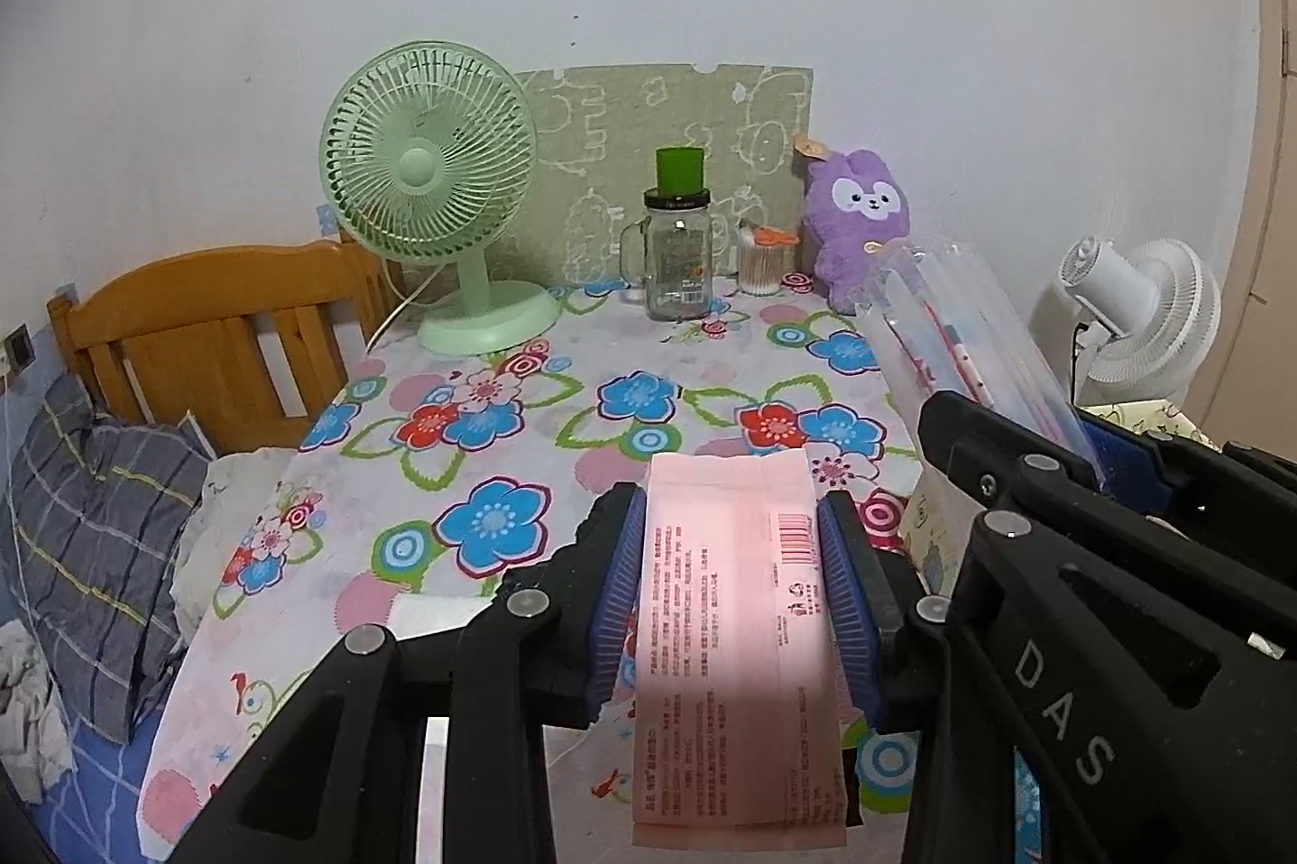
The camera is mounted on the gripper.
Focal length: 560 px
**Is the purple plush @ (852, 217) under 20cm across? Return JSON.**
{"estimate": true}

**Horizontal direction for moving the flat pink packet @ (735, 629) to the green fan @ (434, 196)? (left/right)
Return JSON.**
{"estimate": "left"}

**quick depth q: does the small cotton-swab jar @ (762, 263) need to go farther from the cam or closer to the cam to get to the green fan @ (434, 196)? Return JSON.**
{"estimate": "closer"}

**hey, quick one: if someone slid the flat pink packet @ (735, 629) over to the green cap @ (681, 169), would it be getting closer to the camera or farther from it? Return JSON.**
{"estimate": "farther"}

